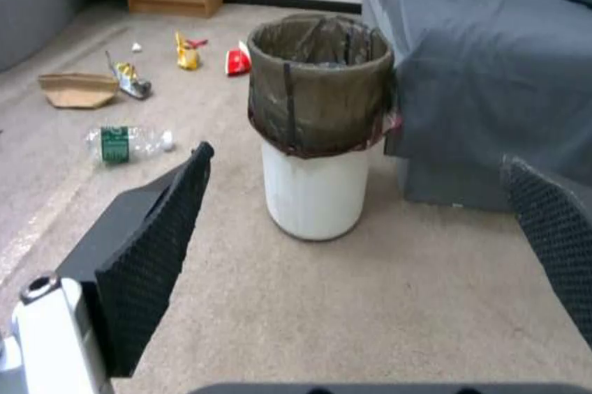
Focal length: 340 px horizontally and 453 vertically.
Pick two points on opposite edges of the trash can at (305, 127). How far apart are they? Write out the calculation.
Physical size ≈ 21.6 cm
Edges: (253, 127), (381, 127)
Size in pixels = 381 - 253 = 128 px
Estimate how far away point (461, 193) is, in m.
0.722
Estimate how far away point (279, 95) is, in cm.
51.1
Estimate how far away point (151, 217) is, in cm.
8.4
